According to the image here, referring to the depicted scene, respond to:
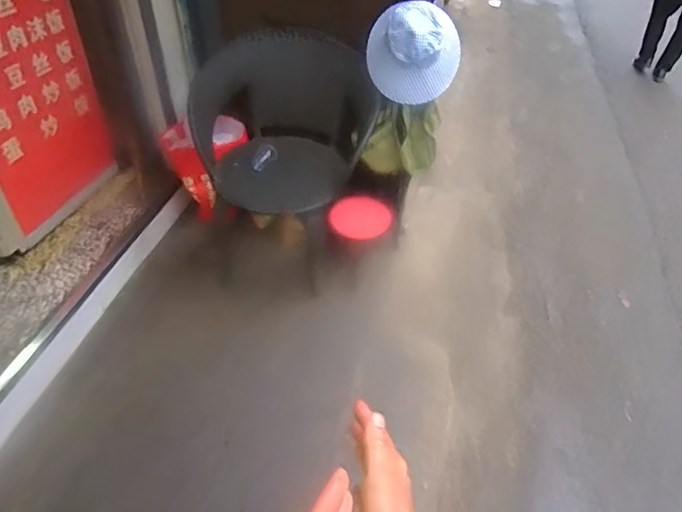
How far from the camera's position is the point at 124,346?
4.839ft

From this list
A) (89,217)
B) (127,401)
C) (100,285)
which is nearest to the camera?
(127,401)

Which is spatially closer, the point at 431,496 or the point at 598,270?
the point at 431,496

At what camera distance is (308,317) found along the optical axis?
166.0cm

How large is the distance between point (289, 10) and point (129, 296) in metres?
1.128

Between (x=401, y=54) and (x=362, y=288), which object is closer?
(x=401, y=54)

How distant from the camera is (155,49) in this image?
5.606ft

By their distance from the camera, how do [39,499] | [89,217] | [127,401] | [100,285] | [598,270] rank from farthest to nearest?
[598,270], [89,217], [100,285], [127,401], [39,499]

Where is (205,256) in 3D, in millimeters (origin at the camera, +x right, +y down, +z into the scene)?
(-435, -15, 1705)

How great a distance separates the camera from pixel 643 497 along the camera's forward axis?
4.578 ft

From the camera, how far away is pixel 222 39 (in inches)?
68.84

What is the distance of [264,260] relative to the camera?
173.0cm

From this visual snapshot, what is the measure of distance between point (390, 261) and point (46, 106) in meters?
1.207

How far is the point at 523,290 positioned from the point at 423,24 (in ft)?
3.537

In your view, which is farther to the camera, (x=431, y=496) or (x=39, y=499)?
(x=431, y=496)

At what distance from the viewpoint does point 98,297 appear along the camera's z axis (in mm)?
1575

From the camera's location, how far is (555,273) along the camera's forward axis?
6.176 ft

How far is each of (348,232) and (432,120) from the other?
49.4cm

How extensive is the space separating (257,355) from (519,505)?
0.850 m

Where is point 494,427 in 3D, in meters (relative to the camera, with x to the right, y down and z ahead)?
(0.478, 0.510, 1.538)

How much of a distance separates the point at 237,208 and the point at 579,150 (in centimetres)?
162.3

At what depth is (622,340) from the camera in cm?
166.8

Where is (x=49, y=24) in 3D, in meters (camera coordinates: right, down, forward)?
(-0.824, -0.669, 1.430)
